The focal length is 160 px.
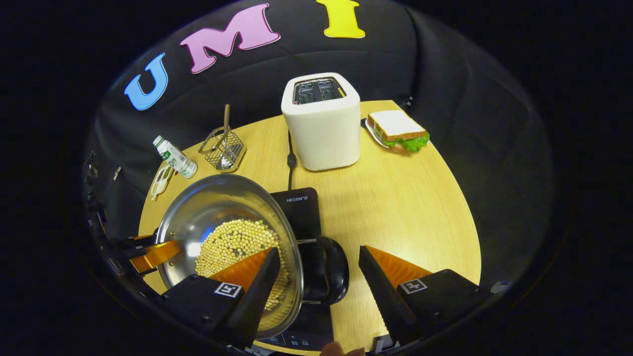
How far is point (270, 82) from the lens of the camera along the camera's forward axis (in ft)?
1.64

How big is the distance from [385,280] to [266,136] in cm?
49.2

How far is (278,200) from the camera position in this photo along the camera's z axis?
0.26 meters

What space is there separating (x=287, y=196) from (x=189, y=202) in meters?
0.18

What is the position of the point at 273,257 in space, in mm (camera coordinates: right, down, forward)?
(-39, 77, 124)

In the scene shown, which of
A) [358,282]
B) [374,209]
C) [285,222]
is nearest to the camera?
[285,222]

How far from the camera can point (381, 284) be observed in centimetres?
8.0

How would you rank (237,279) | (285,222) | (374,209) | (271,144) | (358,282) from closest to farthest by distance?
(237,279), (285,222), (358,282), (374,209), (271,144)

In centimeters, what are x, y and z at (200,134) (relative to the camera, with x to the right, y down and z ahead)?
(-59.3, -27.2, 62.1)

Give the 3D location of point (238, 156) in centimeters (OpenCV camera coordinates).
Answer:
(-22.2, -8.1, 40.6)

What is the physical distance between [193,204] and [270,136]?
32.7cm

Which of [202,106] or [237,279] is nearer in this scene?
[237,279]

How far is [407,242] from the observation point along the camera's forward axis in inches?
8.49

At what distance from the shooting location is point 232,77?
43.2 centimetres

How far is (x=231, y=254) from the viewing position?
200mm

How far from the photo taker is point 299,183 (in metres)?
0.33

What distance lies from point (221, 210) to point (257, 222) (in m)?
0.07

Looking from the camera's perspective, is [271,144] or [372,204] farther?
[271,144]

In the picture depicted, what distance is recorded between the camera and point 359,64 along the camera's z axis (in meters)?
0.47

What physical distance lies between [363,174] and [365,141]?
0.353 feet

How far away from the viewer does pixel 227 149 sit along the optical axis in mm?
365

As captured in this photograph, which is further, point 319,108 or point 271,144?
point 271,144

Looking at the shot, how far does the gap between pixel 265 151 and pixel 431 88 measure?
800 mm
